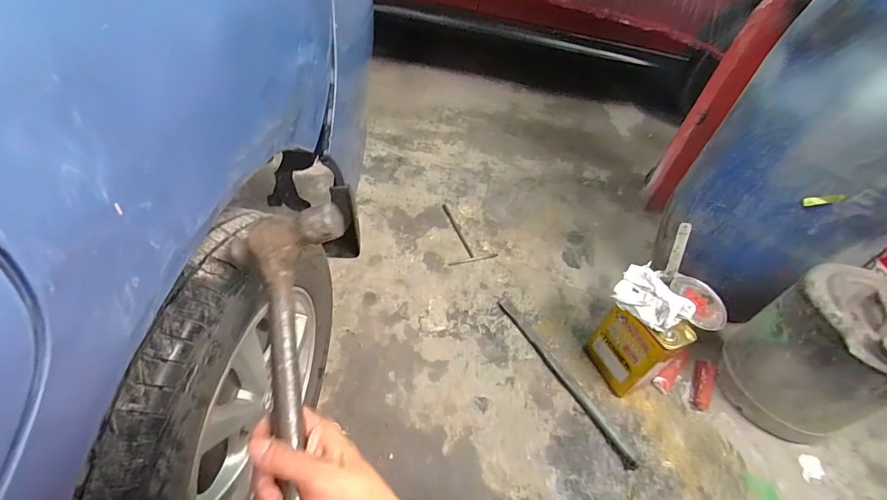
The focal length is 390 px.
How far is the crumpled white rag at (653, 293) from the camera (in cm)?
100.2
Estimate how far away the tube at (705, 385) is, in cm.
117.1
